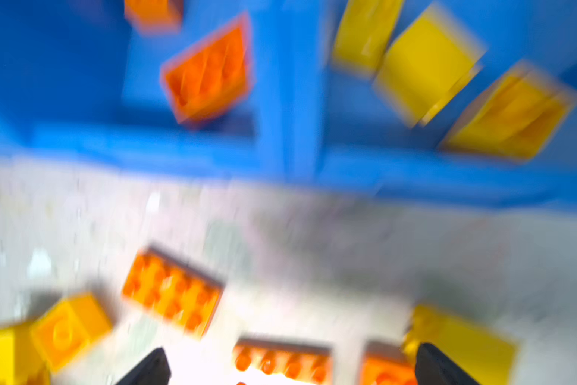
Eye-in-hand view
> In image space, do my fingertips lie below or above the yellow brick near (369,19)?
below
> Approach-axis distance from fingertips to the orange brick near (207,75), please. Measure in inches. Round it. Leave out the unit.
5
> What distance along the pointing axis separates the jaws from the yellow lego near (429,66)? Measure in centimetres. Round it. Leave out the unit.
10
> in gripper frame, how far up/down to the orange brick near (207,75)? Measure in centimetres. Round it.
9 up
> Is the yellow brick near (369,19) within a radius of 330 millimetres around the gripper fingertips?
yes
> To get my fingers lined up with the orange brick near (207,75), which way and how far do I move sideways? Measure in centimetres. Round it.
5 to the left
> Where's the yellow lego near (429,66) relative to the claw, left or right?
right
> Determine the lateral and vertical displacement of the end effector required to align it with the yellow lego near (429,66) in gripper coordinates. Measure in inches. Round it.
3 to the right, then 4 up
